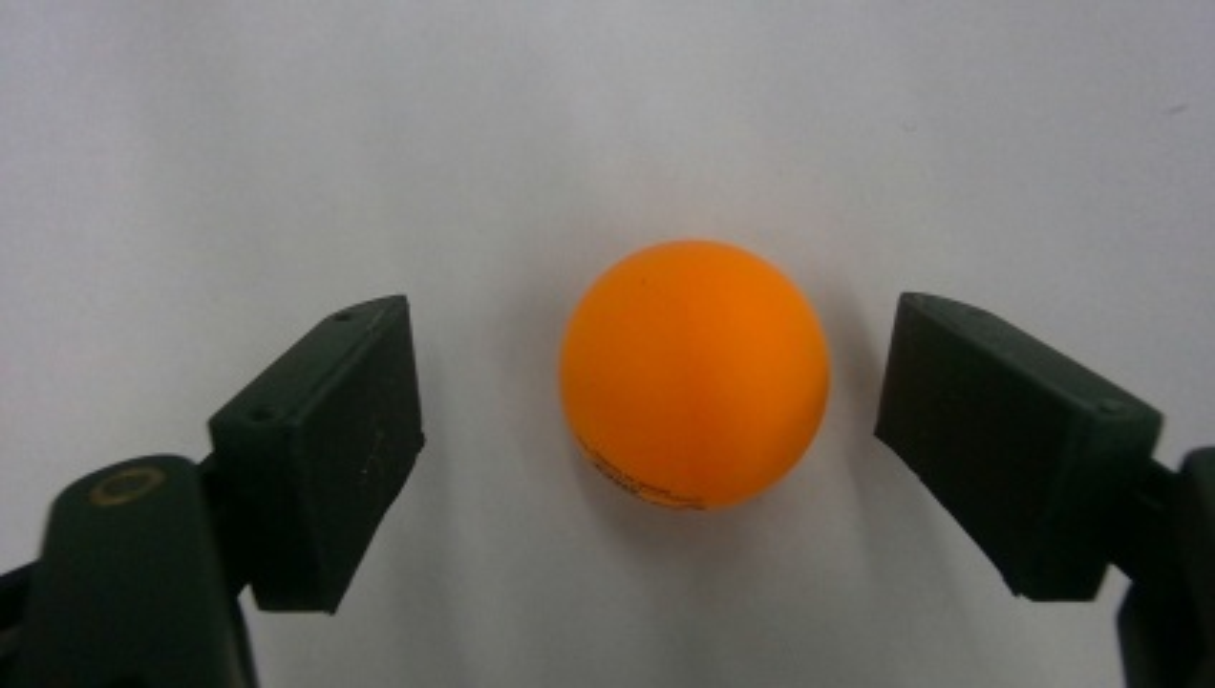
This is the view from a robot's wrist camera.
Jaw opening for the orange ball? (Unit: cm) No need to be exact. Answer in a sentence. My estimate is 4 centimeters.
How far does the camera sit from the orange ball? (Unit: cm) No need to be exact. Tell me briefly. 8 centimeters.
